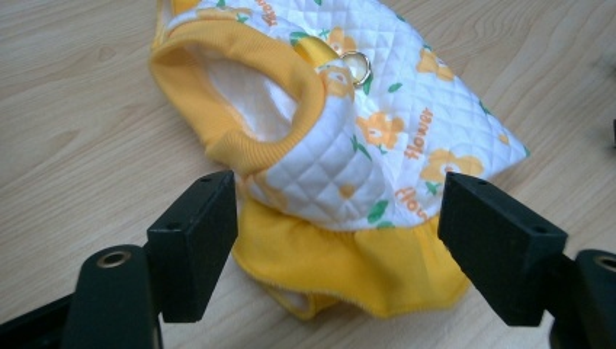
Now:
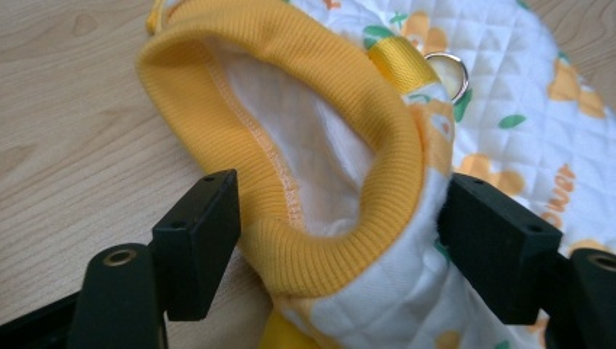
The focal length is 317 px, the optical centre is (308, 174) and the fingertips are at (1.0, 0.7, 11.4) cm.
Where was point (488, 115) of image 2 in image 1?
[382, 86]
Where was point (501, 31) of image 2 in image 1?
[388, 34]
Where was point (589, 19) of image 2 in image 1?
[466, 28]
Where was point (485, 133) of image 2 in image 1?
[382, 97]
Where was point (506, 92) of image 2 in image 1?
[391, 70]
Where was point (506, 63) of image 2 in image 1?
[391, 54]
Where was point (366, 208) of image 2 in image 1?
[293, 124]
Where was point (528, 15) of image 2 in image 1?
[402, 23]
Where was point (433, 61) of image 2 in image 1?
[348, 58]
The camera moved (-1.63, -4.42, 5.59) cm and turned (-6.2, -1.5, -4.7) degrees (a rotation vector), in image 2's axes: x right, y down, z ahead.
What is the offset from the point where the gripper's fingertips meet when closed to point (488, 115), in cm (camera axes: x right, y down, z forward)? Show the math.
Match in image 1: (382, 86)
Lens distortion: small
Without the rotation = (382, 86) rotated by (6.2, 1.5, 4.7) degrees = (402, 54)
Disparity in x = 402 - 488 = -86 px
Pixels from centre = 402 - 308 = 94 px
Depth = (focal length · move right - pixels from centre · move ahead) / disparity = (317 · (-1.63) - 94 · 5.59) / (-86) = (-516.71 - 525.46) / (-86) = -1042.17 / (-86) = 12.1 cm
Right of the camera = (x - centre x) · depth / focal length = (488 - 308) · 12.1 / 317 = 6.9 cm
Down from the camera = (y - centre y) · depth / focal length = (115 - 174) · 12.1 / 317 = -2.3 cm
Offset = (right, down, depth) - fingertips = (6.9, -2.3, 12.1) - (1.0, 0.7, 11.4) = (5.9, -3.0, 0.7) cm
Is that point where the fingertips would close? no
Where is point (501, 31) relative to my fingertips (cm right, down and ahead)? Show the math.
Match in image 1: (388, 34)
Lens distortion: small
Without the rotation = (388, 34) rotated by (6.2, 1.5, 4.7) degrees = (415, -2)
Disparity in x = 415 - 501 = -86 px
Pixels from centre = 415 - 308 = 107 px
Depth = (focal length · move right - pixels from centre · move ahead) / disparity = (317 · (-1.63) - 107 · 5.59) / (-86) = (-516.71 - 598.13) / (-86) = -1114.84 / (-86) = 13.0 cm
Right of the camera ≈ 8.0 cm
Down from the camera ≈ -6.0 cm
Offset = (right, down, depth) - fingertips = (8.0, -6.0, 13.0) - (1.0, 0.7, 11.4) = (7.0, -6.7, 1.6) cm
Is that point where the fingertips would close? no
